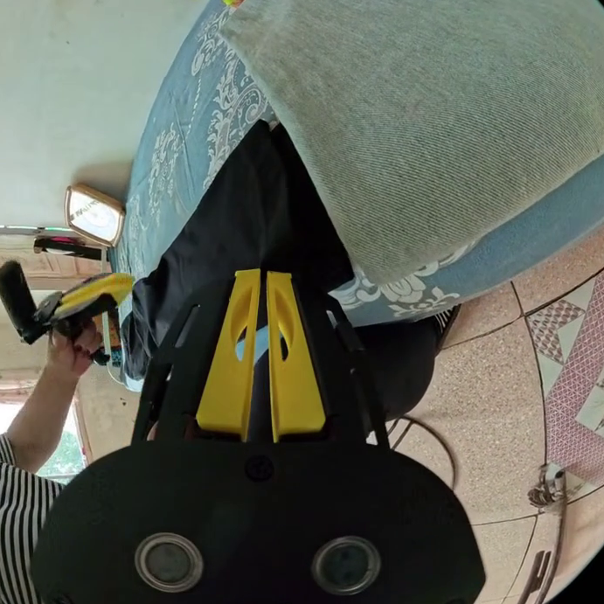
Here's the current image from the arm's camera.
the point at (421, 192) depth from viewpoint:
0.095 meters
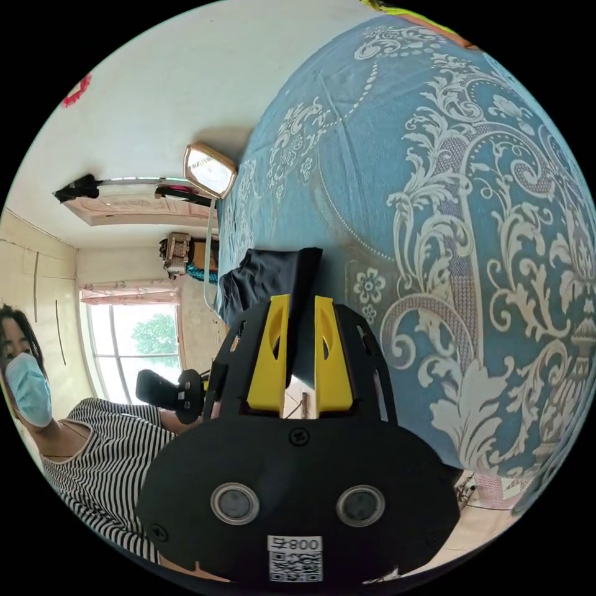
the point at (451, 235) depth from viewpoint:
0.107 meters
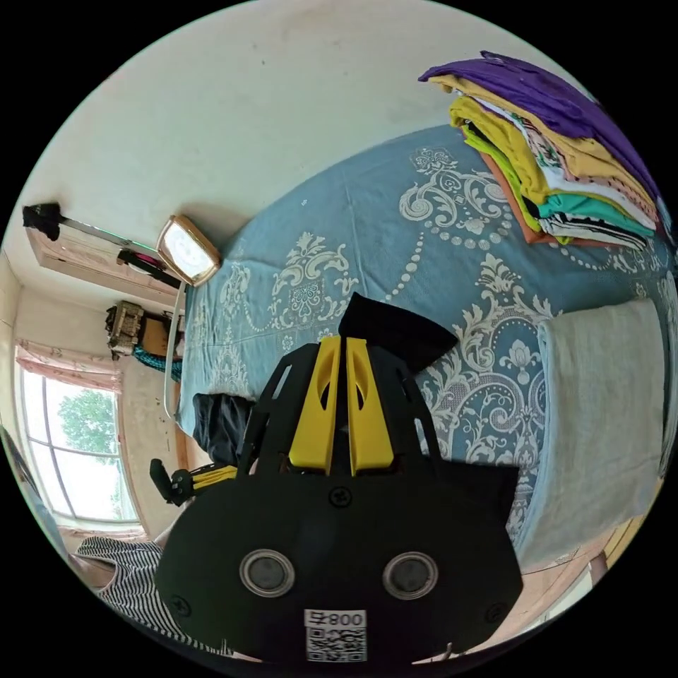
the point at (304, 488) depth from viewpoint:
0.047 meters
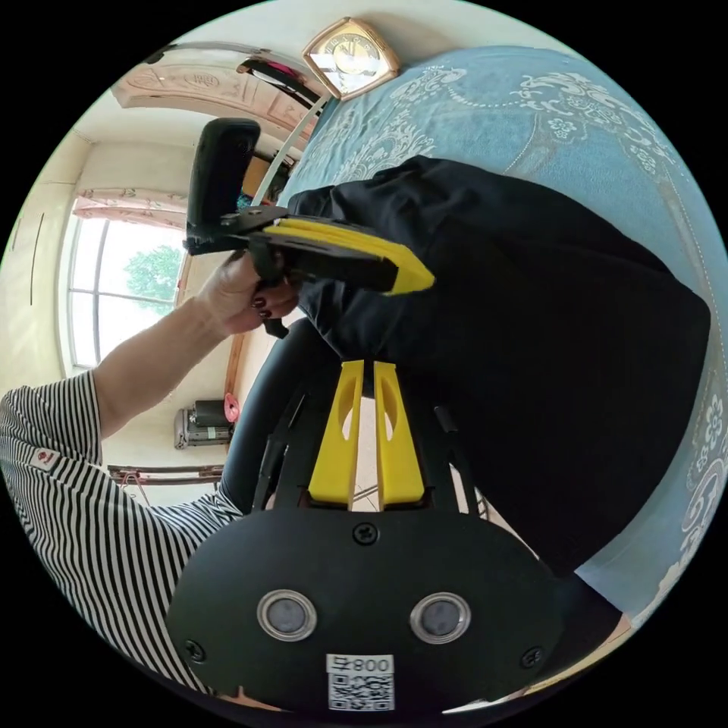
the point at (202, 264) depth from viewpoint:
2.167 meters
